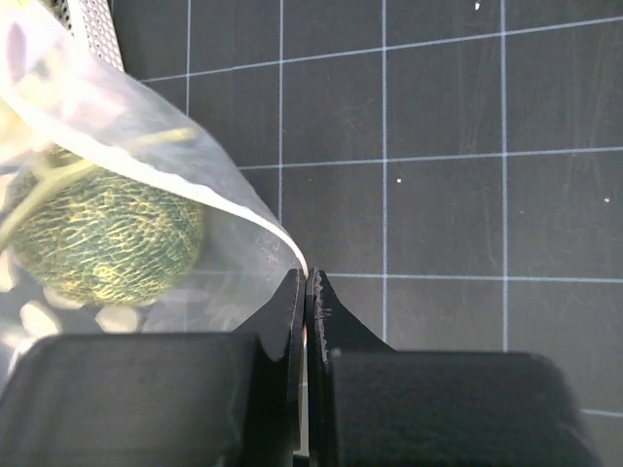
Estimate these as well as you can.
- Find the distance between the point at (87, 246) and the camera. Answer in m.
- Looks like 0.141 metres.
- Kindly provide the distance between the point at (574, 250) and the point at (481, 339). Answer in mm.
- approx 108 millimetres
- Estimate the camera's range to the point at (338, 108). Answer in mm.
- The depth is 373 millimetres.
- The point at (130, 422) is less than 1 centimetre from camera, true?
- No
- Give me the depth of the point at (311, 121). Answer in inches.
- Estimated at 15.0 inches.
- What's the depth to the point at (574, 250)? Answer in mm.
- I'd say 317 millimetres.
